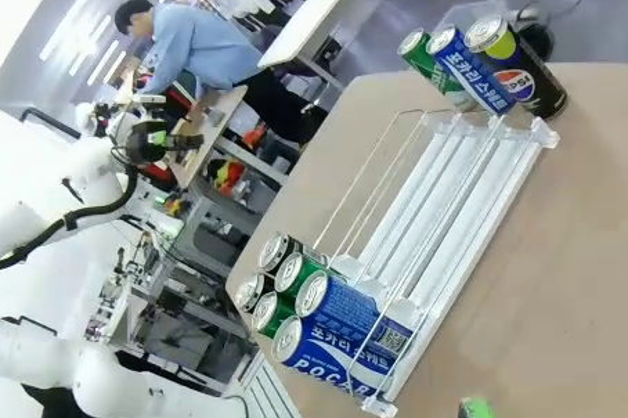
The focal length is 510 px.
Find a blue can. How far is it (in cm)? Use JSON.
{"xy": [328, 302], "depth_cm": 49.6}
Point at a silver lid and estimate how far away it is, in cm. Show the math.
Location: (288, 338)
Edge pixels: (277, 358), (297, 319)
Span in pixels = √((297 - 277)² + (358 - 319)²) = 44 px
True span ≈ 4.6 cm
Distance = focal length · true span / span in pixels = 510 · 4.6 / 44 = 53.3 cm
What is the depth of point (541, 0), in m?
2.351
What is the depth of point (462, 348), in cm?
51.9
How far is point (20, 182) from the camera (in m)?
3.263
